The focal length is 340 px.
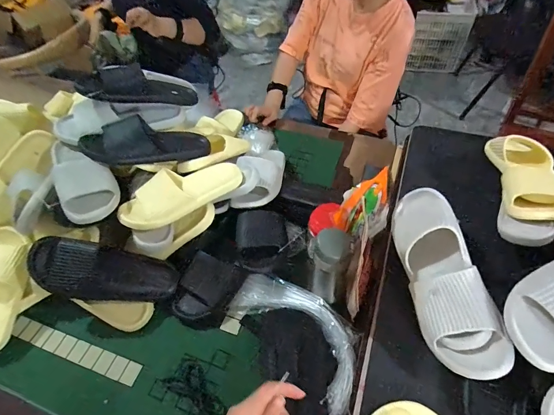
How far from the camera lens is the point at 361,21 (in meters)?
0.95

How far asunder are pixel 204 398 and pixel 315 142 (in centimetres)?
73.7

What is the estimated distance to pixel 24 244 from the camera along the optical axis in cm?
65.8

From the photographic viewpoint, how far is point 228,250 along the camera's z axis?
0.75 meters

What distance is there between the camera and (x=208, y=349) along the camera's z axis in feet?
2.17

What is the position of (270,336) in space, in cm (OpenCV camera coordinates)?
(-1.3, 25.4, 66.0)

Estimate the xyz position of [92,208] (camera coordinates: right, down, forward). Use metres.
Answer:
(-0.357, 0.002, 0.651)

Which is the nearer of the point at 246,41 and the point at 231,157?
the point at 231,157

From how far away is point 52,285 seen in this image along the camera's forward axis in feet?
2.18

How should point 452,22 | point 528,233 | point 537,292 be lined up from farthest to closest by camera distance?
point 452,22 > point 528,233 > point 537,292

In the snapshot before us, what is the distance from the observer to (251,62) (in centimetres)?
260.8

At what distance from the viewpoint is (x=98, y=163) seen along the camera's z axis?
698 mm

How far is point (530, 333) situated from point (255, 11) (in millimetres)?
2597

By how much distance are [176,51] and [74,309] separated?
2.905 ft

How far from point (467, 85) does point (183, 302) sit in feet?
7.85

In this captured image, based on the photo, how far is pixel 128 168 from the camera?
73.9 cm

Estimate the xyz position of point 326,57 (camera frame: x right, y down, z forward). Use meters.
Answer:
(0.154, -0.463, 1.036)

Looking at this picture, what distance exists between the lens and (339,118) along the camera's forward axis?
1204mm

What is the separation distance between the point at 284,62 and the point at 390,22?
0.35 meters

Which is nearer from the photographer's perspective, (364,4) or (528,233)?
(528,233)

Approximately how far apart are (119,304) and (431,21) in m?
2.40

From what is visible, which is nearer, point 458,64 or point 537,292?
point 537,292

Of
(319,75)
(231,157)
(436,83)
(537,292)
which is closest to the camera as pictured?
(537,292)
